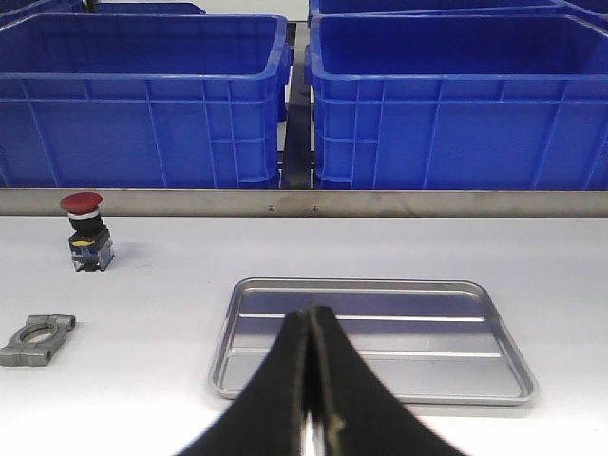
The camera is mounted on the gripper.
The Euclidean distance from the gripper fingertips to the tray at (380, 356) is 273 mm.
